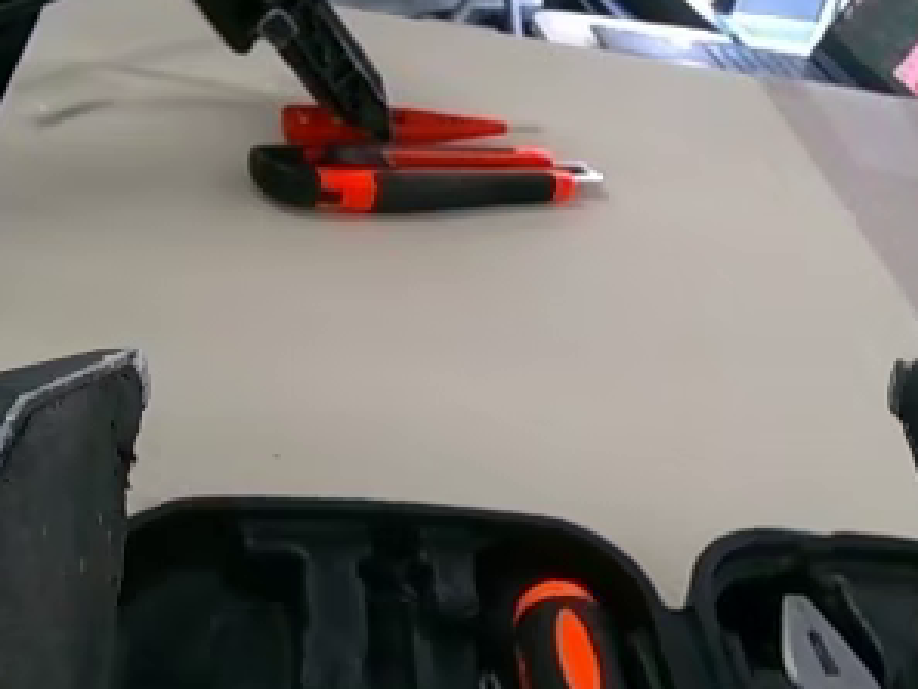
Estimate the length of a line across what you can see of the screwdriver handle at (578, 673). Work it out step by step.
Real size ~ 2.5 cm
Edge pixels: (521, 685), (621, 665)
Size in pixels = sqrt((621 - 521)**2 + (685 - 665)**2) = 102 px
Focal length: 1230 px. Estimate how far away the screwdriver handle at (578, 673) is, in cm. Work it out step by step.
Distance = focal length * real size / size in pixels = 1230 * 2.5 / 102 = 30.1 cm
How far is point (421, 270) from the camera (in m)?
0.462
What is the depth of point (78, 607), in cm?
8.3
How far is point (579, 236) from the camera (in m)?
0.510
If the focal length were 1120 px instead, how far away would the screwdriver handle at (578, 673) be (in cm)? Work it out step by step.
Distance = focal length * real size / size in pixels = 1120 * 2.5 / 102 = 27.5 cm
